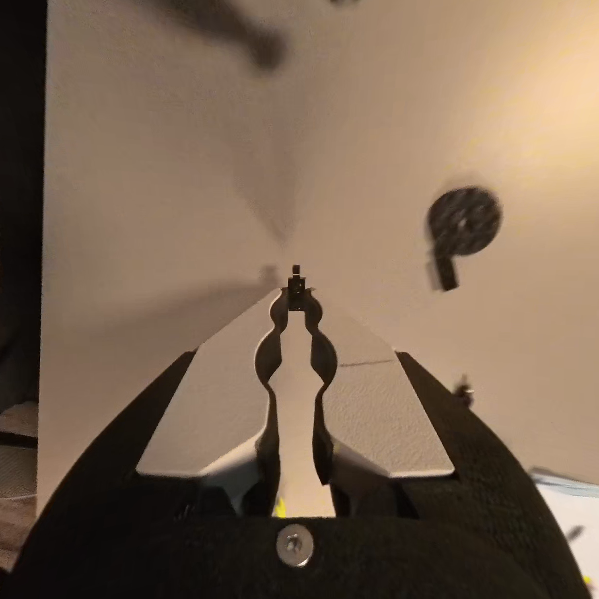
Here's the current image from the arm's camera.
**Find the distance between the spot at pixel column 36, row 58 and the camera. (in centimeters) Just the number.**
20.9

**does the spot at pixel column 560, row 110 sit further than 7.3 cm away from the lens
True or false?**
True

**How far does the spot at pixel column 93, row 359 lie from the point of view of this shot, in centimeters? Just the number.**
19.6

